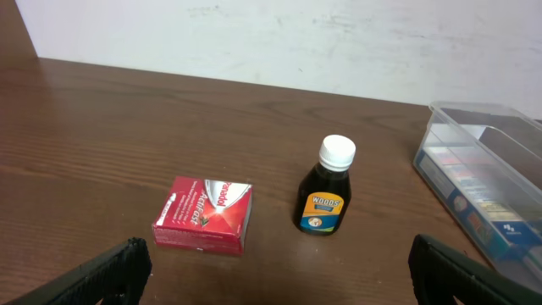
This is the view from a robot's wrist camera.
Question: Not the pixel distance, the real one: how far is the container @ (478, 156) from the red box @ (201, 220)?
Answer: around 31.9 centimetres

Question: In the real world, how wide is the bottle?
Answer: around 4.6 centimetres

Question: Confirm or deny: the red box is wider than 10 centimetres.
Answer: nope

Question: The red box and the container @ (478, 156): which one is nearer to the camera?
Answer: the red box

